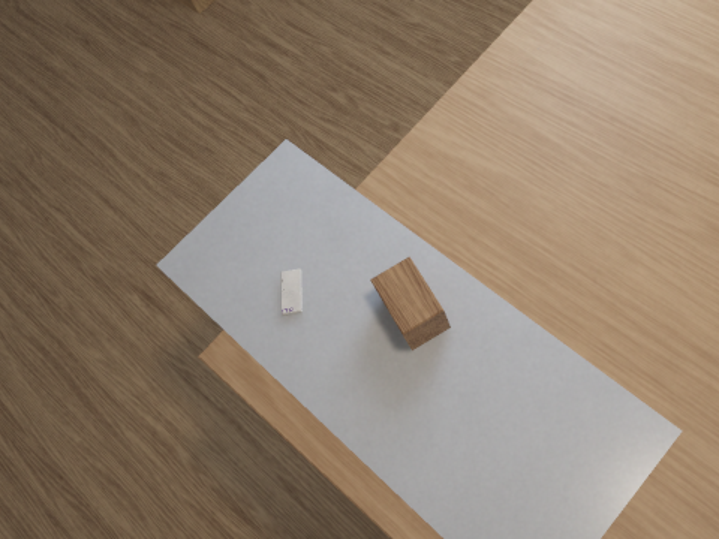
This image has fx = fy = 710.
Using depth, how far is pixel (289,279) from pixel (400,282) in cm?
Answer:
16 cm
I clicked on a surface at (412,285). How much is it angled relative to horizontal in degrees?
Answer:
0 deg
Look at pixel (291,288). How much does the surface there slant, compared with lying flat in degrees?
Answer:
1 deg
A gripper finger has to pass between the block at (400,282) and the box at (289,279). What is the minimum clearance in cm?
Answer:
10 cm
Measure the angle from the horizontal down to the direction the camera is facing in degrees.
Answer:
61 deg
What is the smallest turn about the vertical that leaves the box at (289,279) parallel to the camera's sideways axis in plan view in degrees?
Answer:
86 deg
